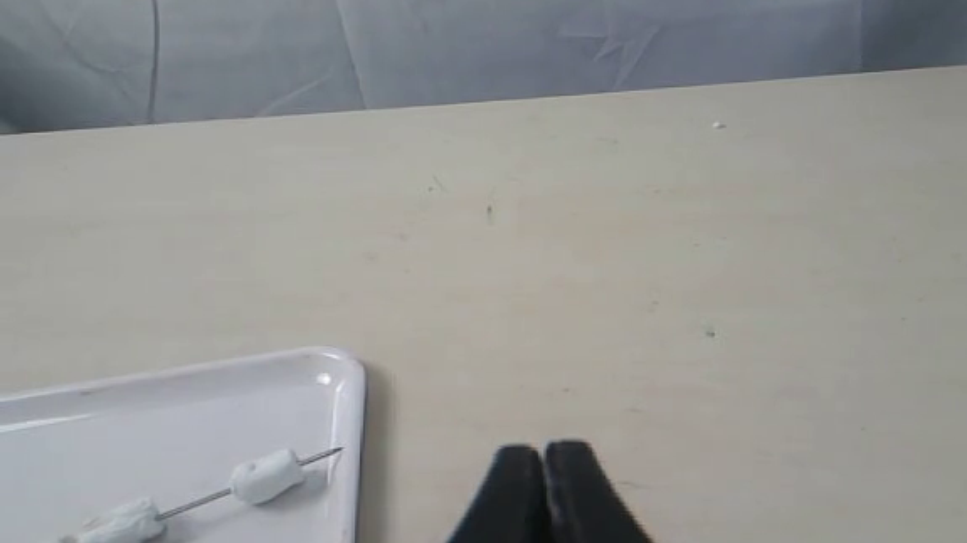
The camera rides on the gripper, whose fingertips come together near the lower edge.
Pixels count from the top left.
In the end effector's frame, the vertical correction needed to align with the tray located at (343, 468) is 13.1 cm down.
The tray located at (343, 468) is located 26.5 cm from the end effector's fingertips.
